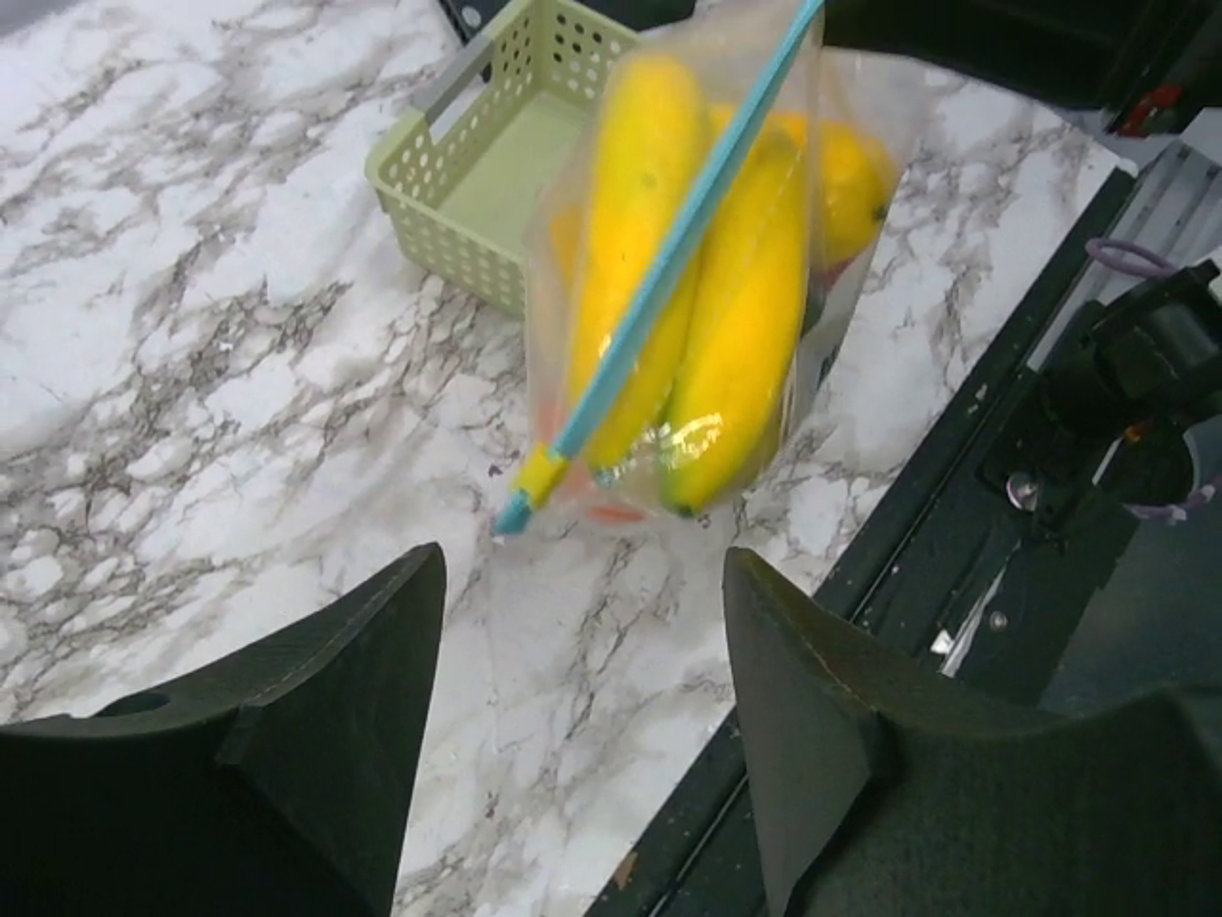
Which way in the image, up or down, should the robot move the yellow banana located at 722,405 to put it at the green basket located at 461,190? Up
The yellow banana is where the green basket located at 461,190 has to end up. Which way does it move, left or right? Right
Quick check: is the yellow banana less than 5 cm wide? Yes
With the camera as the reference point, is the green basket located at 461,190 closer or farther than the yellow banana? Farther
